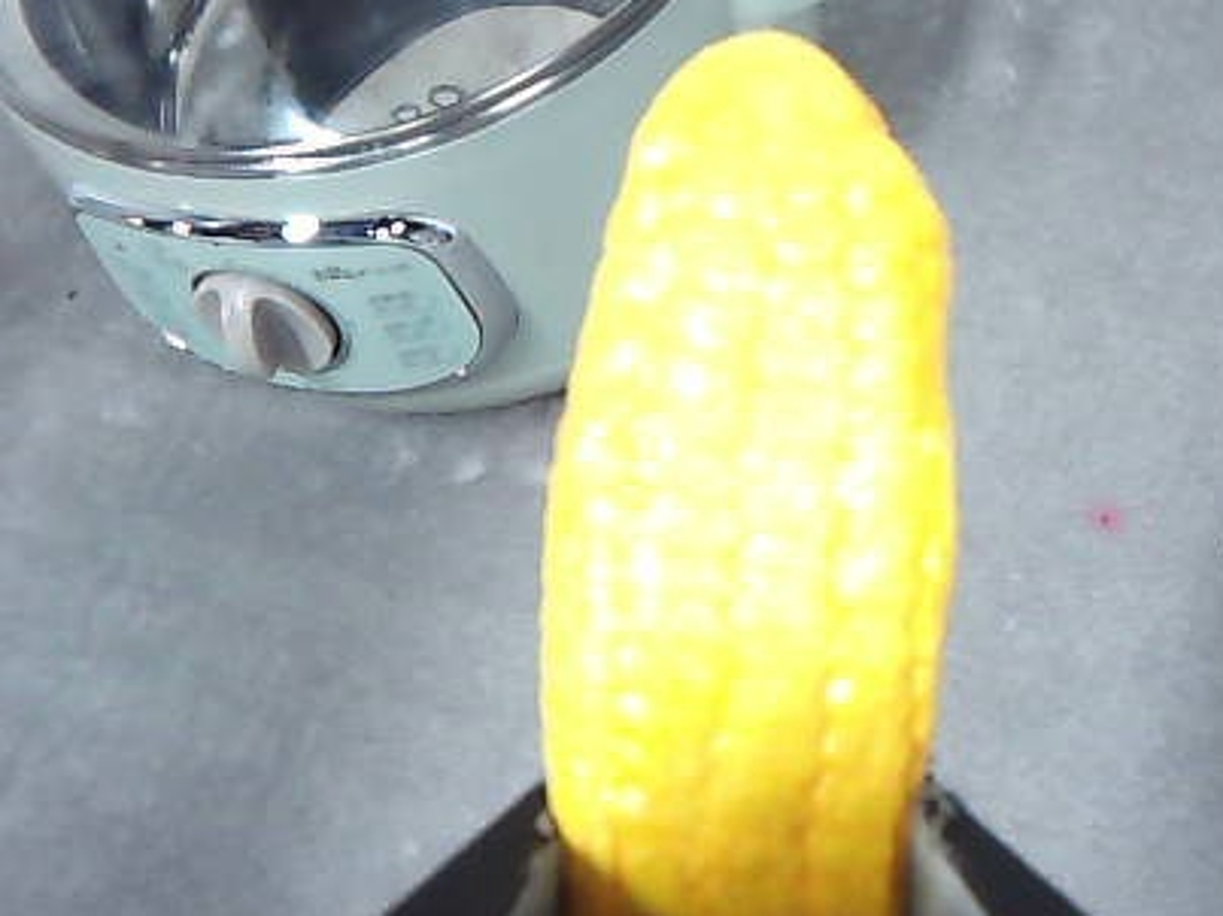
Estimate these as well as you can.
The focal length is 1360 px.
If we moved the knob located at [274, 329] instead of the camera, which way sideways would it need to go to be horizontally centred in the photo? Right
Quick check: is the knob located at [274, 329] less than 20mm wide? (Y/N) N
